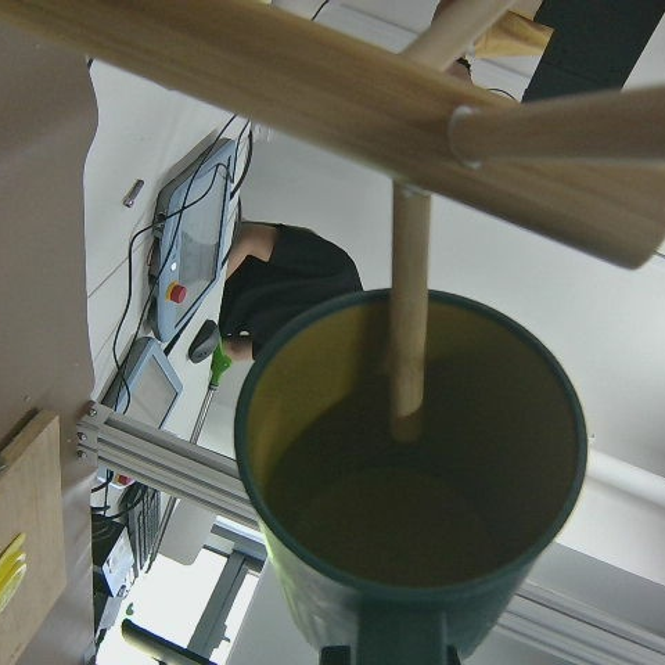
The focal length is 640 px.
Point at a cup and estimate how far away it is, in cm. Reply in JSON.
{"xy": [405, 546], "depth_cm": 19.6}
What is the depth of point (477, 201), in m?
0.139
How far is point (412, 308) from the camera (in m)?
0.163
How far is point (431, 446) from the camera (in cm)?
20.4
